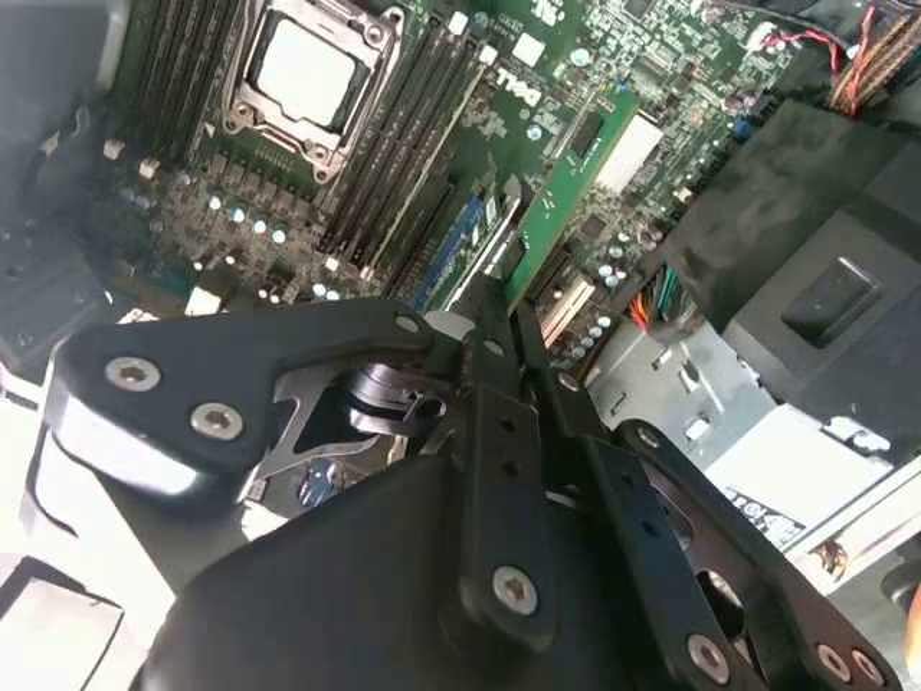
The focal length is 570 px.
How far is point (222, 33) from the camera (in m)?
0.294
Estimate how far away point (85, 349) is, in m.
0.074
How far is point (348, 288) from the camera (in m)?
0.369
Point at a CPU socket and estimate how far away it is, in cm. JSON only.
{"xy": [318, 58], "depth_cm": 29.4}
